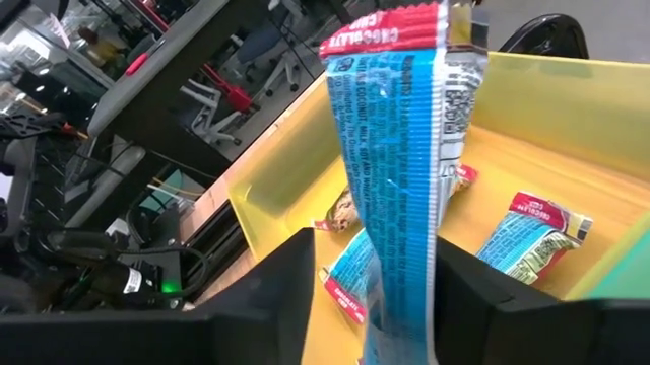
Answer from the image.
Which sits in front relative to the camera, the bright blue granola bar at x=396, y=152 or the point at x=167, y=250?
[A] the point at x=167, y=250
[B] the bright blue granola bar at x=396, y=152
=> [B] the bright blue granola bar at x=396, y=152
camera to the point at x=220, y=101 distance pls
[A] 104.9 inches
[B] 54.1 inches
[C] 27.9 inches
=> [A] 104.9 inches
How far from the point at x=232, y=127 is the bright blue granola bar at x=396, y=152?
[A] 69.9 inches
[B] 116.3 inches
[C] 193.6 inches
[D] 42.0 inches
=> [B] 116.3 inches
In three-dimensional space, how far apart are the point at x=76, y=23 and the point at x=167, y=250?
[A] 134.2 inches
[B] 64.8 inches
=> [A] 134.2 inches
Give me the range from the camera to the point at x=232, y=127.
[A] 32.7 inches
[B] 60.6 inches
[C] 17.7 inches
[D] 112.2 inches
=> [D] 112.2 inches
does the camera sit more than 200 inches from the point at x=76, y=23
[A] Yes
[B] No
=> [B] No
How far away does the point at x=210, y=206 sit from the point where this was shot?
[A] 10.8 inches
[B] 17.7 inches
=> [B] 17.7 inches
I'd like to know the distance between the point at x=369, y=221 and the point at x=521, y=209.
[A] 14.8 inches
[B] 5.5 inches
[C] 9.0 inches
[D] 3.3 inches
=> [B] 5.5 inches
